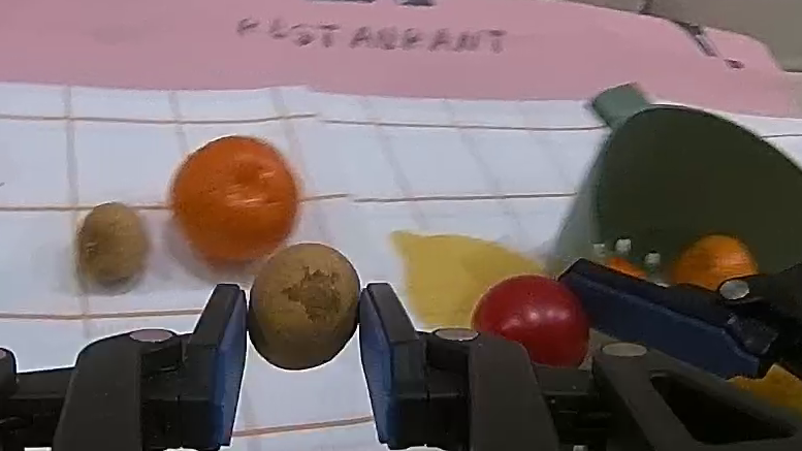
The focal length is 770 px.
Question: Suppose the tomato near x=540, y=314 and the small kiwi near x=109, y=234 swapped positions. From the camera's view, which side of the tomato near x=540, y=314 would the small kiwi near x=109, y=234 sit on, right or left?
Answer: right

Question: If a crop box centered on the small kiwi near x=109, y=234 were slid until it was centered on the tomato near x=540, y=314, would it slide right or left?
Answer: right

